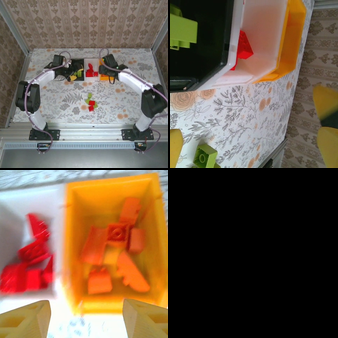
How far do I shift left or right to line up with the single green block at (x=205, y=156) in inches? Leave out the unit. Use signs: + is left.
+2.8

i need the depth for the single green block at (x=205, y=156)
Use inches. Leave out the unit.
9.0

